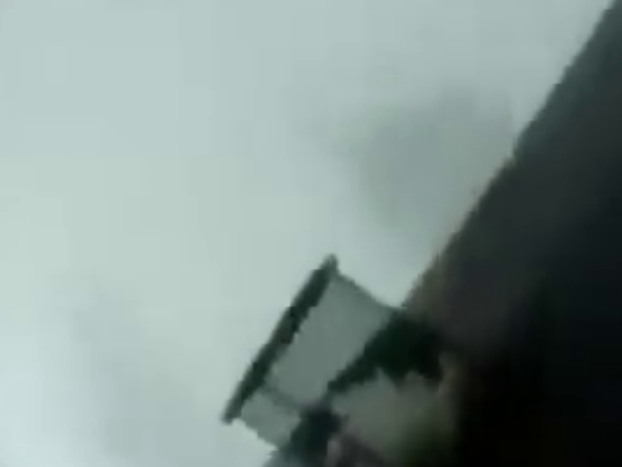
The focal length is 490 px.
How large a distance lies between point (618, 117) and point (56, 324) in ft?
3.543

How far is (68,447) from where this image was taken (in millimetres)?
1225

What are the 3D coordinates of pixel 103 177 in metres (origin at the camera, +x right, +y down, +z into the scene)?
(-0.347, -0.097, 0.767)

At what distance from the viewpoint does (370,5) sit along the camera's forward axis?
53.9cm

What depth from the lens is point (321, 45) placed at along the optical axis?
577 mm

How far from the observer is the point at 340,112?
23.88 inches

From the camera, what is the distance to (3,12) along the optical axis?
2.290 ft

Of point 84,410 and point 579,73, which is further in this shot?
point 84,410

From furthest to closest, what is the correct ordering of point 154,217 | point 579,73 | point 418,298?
point 154,217 → point 418,298 → point 579,73

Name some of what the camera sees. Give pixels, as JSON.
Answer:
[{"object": "dark cup", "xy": [309, 340]}]

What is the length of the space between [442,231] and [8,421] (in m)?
1.504

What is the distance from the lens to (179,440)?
3.281ft

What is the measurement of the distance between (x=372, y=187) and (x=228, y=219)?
0.735ft

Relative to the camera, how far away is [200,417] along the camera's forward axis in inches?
36.86

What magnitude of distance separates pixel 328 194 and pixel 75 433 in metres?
1.041

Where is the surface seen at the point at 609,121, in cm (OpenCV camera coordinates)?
(19.2, -7.6, 27.2)

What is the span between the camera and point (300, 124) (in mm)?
629

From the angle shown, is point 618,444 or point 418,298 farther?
point 418,298
